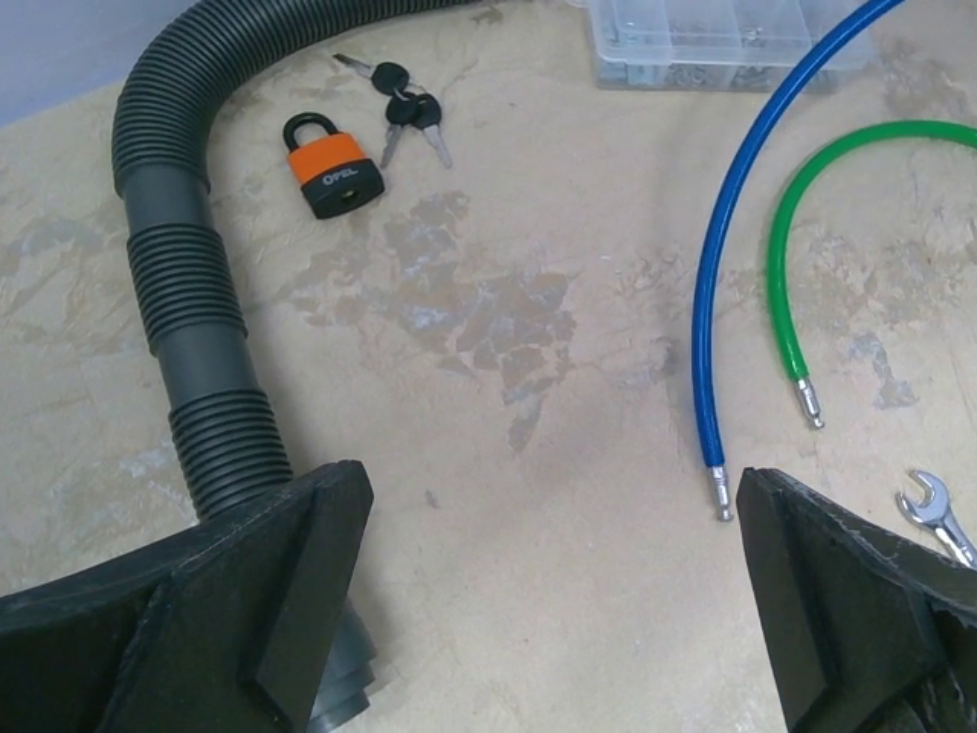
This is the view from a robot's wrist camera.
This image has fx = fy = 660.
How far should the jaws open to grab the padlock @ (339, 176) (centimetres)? 4.1 centimetres
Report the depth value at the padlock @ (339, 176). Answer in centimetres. 38.9 centimetres
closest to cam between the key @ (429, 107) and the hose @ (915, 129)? the key
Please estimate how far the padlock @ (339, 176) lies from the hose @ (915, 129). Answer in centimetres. 42.0 centimetres
